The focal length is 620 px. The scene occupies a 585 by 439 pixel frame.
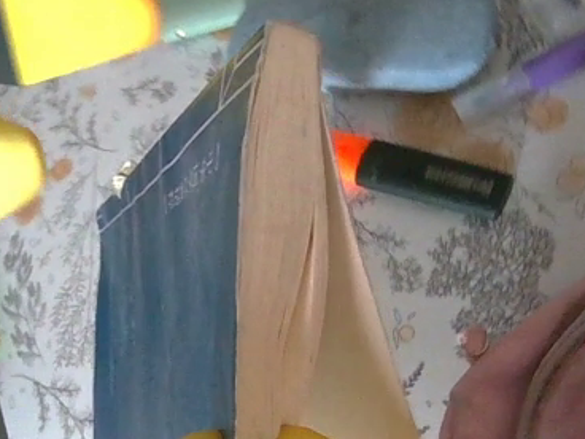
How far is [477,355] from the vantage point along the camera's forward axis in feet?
0.922

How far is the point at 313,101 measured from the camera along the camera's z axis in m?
0.093

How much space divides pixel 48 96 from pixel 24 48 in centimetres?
31.2

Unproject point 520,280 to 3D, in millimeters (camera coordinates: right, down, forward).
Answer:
(102, 27, 286)

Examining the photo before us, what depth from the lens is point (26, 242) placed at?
17.47 inches

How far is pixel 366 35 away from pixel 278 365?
27.9cm

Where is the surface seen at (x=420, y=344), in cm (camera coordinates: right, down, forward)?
(5.9, 5.8, 29.3)

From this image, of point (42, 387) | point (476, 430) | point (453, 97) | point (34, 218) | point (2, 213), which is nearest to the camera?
point (2, 213)

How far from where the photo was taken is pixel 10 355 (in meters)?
0.407

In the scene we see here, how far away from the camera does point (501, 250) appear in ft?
0.968

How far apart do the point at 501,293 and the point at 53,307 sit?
0.282 m

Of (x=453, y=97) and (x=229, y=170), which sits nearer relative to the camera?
(x=229, y=170)

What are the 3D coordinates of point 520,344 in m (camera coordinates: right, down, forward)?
(0.080, 0.044, 0.225)

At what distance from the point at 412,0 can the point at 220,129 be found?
10.32 inches

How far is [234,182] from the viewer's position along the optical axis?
3.47 inches

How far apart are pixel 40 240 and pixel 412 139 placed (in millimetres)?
272

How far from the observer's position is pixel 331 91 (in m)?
0.374

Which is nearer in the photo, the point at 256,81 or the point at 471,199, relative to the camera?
the point at 256,81

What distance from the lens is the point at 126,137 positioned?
0.440m

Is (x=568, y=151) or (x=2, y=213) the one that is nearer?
(x=2, y=213)

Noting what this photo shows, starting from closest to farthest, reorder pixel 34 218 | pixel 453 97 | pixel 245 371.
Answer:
1. pixel 245 371
2. pixel 453 97
3. pixel 34 218

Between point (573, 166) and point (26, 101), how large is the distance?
425 millimetres

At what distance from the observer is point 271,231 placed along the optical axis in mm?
86
